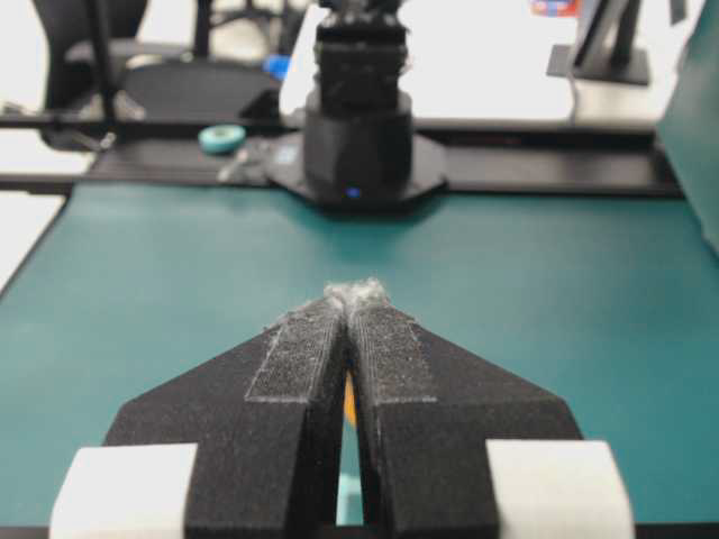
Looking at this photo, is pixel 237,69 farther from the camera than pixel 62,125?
yep

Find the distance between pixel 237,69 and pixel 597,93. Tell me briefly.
81.6 cm

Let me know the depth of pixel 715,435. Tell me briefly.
About 51.5 cm.

